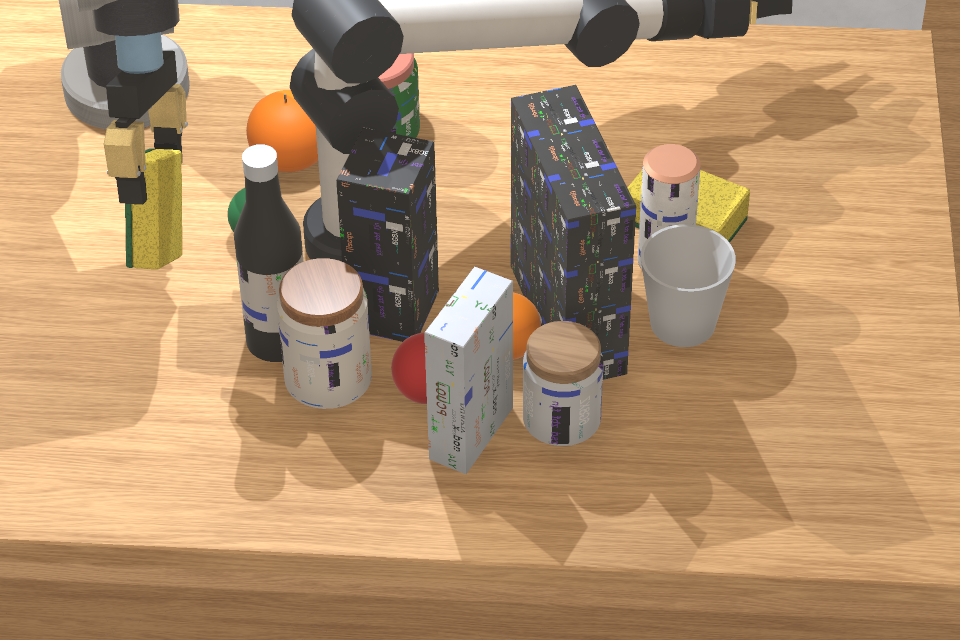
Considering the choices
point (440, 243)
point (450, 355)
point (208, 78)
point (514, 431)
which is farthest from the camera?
point (208, 78)

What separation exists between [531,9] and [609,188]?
0.841ft

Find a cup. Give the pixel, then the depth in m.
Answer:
(686, 282), 2.231 m

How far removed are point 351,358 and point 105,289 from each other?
293 mm

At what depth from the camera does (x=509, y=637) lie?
3.080 metres

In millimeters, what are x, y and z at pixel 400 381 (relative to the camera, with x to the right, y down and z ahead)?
(-71, 55, 2131)

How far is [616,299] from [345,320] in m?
0.241

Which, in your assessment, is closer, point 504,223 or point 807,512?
point 807,512

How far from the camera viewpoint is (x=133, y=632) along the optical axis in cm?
309.0

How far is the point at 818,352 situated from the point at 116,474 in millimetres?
652

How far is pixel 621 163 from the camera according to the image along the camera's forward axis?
238.1cm

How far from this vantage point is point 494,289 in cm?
202.8

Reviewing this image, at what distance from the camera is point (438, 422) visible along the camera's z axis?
207.0 centimetres

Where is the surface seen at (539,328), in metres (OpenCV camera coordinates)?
(0.052, 0.007, 2.089)

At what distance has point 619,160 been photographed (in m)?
2.384

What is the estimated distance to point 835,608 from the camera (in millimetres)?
3107

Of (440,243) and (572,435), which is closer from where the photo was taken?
(572,435)

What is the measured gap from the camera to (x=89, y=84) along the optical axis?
241.8 cm
